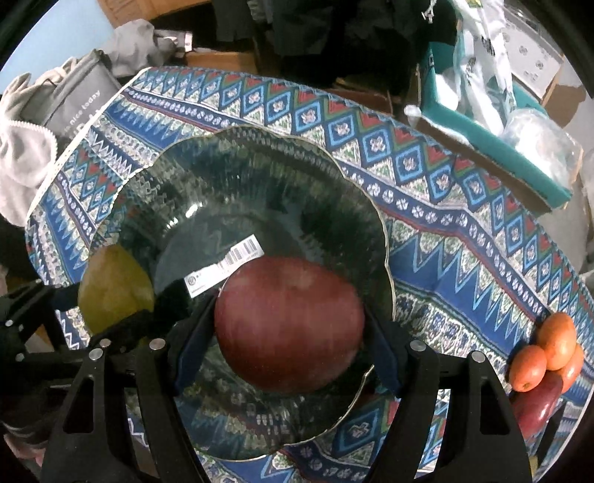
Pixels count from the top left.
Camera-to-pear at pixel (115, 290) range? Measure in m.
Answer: Somewhere near 0.117 m.
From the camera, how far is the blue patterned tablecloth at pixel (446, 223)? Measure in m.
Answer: 0.147 m, roughly.
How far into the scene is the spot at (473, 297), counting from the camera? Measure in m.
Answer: The spot at (473, 297) sits about 0.127 m away.
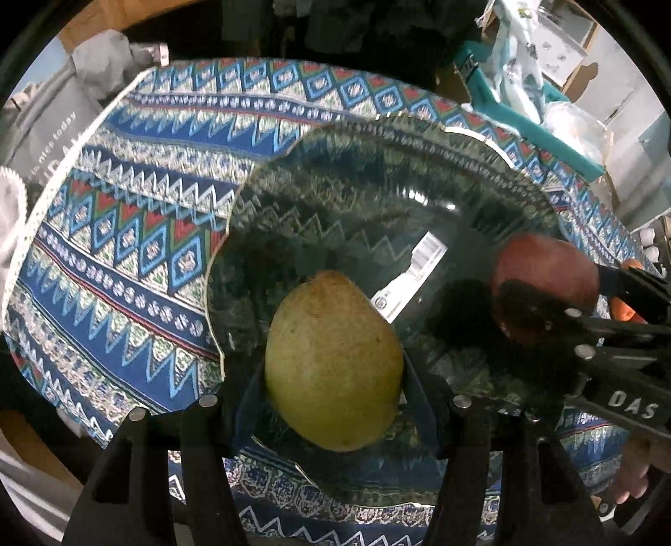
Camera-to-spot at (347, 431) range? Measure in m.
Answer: Somewhere near 0.084 m.
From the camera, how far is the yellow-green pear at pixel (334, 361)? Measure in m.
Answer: 0.083 m, roughly.
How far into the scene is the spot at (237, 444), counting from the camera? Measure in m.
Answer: The spot at (237, 444) sits about 0.064 m away.
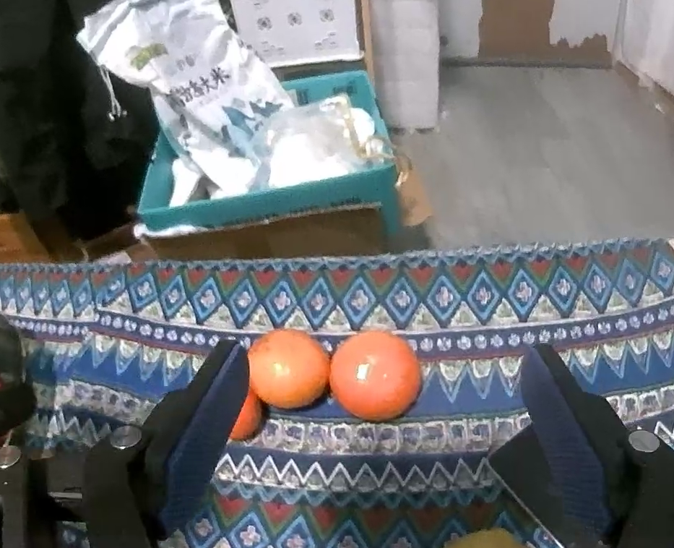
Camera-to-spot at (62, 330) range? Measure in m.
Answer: Somewhere near 0.429 m.
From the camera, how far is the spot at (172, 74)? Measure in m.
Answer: 0.541 m, roughly.
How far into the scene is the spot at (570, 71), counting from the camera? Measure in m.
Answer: The spot at (570, 71) sits about 1.409 m away.
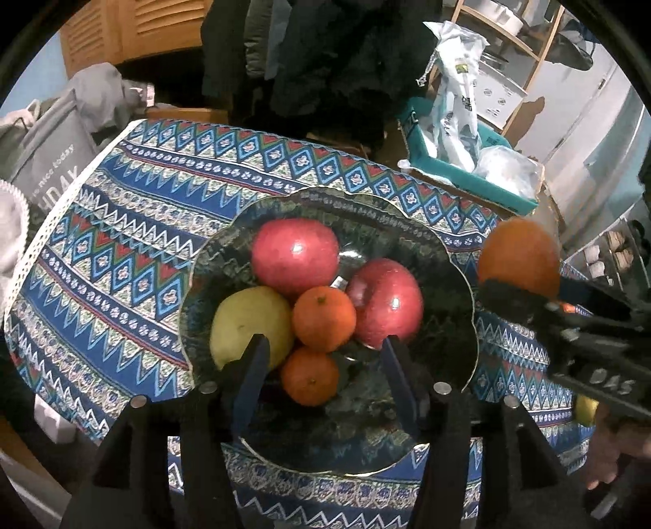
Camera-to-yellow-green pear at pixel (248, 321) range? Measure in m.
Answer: Somewhere near 0.154 m.
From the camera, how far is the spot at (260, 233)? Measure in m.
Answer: 0.190 m, roughly.
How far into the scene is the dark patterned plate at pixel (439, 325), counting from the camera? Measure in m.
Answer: The dark patterned plate at pixel (439, 325) sits about 0.216 m away.
